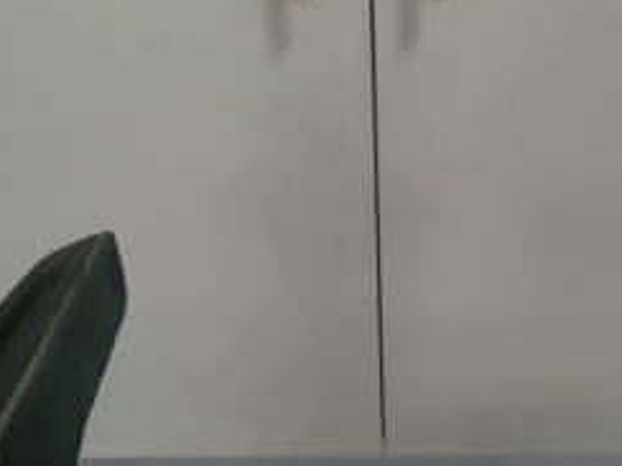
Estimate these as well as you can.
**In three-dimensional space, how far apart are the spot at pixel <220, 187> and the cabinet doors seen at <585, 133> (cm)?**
around 26.0 cm

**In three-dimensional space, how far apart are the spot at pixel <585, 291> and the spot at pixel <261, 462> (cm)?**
around 38.9 cm

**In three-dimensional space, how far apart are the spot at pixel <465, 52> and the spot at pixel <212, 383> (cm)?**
around 36.3 cm

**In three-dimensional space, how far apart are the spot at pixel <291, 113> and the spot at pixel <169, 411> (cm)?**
around 32.3 cm

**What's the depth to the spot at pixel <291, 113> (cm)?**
around 57.7 cm

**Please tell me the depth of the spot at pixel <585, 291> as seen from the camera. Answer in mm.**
around 651 mm

